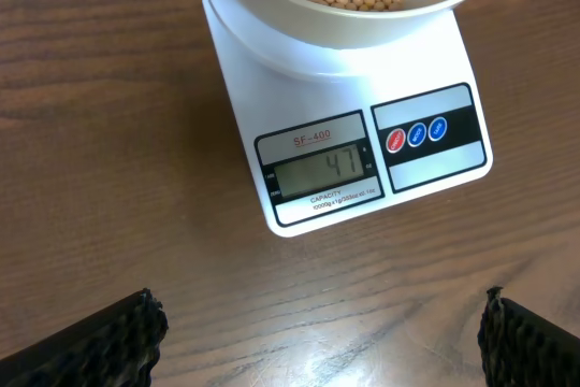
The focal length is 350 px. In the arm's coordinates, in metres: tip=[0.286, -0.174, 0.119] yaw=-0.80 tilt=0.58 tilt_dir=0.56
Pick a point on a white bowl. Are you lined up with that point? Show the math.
White bowl: at (330, 27)
Spot straight below the gripper: (294, 270)
Offset right in the image ≈ 0.007 m
Offset up in the image ≈ 0.106 m
Image right, in the arm's axes = (cos(yaw), sin(yaw)) = (cos(-0.80), sin(-0.80)) = (0.697, -0.717)
Image up, in the arm's axes = (-sin(yaw), cos(yaw)) = (0.717, 0.697)
Move = offset right × image right + offset up × image up = 0.007 × (0.697, -0.717) + 0.106 × (0.717, 0.697) = (0.081, 0.069) m
Goal = tip + move = (0.286, -0.174) + (0.081, 0.069) = (0.367, -0.105) m
Length of the move = √(0.081² + 0.069²) = 0.106 m
Lined up (within 0.02 m)? 0.106 ≥ 0.02, so no
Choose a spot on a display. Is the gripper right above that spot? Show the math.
Display: at (333, 167)
Spot straight below the gripper: (294, 270)
Offset right in the image ≈ 0.020 m
Offset up in the image ≈ 0.063 m
Image right, in the arm's axes = (cos(yaw), sin(yaw)) = (cos(-0.80), sin(-0.80)) = (0.697, -0.717)
Image up, in the arm's axes = (-sin(yaw), cos(yaw)) = (0.717, 0.697)
Move = offset right × image right + offset up × image up = 0.020 × (0.697, -0.717) + 0.063 × (0.717, 0.697) = (0.059, 0.030) m
Goal = tip + move = (0.286, -0.174) + (0.059, 0.030) = (0.345, -0.144) m
Length of the move = √(0.059² + 0.030²) = 0.066 m
Lined up (within 0.02 m)? 0.066 ≥ 0.02, so no
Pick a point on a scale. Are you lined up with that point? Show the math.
Scale: at (361, 118)
Spot straight below the gripper: (294, 270)
Offset right in the image ≈ 0.036 m
Offset up in the image ≈ 0.092 m
Image right, in the arm's axes = (cos(yaw), sin(yaw)) = (cos(-0.80), sin(-0.80)) = (0.697, -0.717)
Image up, in the arm's axes = (-sin(yaw), cos(yaw)) = (0.717, 0.697)
Move = offset right × image right + offset up × image up = 0.036 × (0.697, -0.717) + 0.092 × (0.717, 0.697) = (0.091, 0.038) m
Goal = tip + move = (0.286, -0.174) + (0.091, 0.038) = (0.377, -0.136) m
Length of the move = √(0.091² + 0.038²) = 0.099 m
Lined up (within 0.02 m)? 0.099 ≥ 0.02, so no
